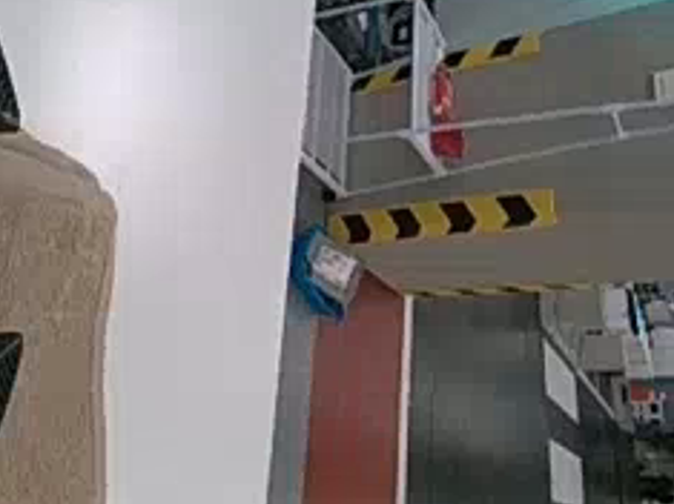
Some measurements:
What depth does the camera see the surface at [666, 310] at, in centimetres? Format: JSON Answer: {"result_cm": 1150.7}
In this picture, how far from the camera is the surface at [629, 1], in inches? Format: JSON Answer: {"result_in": 87.2}
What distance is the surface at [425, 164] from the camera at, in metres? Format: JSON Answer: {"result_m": 2.309}
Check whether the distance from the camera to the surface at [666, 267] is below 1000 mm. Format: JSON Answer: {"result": false}
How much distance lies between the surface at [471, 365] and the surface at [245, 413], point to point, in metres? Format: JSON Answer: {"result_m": 3.815}
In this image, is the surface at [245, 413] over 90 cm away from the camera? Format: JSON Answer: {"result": false}
